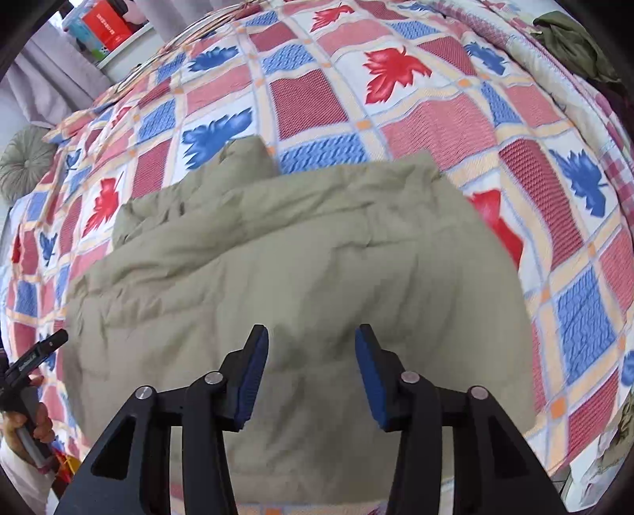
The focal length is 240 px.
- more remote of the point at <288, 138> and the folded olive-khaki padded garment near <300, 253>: The point at <288, 138>
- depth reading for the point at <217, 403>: 6.8 centimetres
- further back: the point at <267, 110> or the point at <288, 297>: The point at <267, 110>
